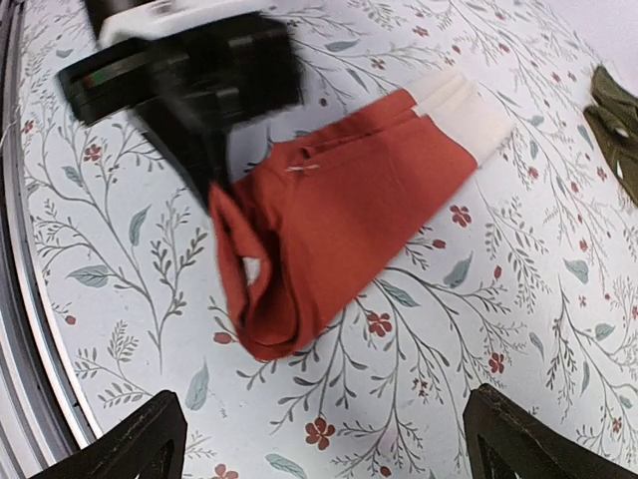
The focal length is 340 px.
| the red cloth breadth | 3.8 inches |
